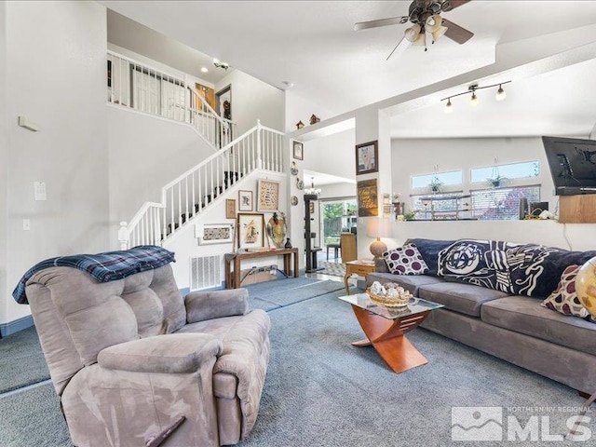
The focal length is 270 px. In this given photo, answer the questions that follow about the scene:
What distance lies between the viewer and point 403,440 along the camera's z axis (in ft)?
4.75

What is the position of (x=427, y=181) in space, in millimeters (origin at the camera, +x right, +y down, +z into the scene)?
(3942, -1286, 8344)

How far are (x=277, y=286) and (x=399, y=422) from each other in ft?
11.3

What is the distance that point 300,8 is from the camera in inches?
129

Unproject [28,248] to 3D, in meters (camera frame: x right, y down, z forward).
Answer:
(-3.04, 0.28, 3.10)

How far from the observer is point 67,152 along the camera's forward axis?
12.0 ft

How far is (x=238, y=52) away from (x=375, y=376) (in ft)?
15.7

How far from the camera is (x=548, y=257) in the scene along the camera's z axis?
251cm

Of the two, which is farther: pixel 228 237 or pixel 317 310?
pixel 228 237

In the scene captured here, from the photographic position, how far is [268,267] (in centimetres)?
548

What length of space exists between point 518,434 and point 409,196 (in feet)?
25.5

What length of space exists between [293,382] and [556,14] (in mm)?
4192

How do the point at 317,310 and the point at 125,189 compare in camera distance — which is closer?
the point at 317,310

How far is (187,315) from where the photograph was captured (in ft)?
6.93

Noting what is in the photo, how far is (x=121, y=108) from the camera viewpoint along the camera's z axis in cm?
462

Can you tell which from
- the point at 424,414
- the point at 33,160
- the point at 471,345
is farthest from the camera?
the point at 33,160

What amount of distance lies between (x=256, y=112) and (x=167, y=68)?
104 inches

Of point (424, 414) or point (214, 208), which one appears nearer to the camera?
point (424, 414)

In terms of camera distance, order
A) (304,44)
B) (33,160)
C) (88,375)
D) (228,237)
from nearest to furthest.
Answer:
(88,375) → (33,160) → (304,44) → (228,237)

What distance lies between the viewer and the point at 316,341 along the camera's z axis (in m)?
2.65

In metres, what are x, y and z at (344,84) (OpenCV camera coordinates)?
(0.88, -2.67, 5.27)

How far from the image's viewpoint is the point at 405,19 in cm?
258

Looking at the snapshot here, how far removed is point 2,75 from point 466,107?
6.67 meters
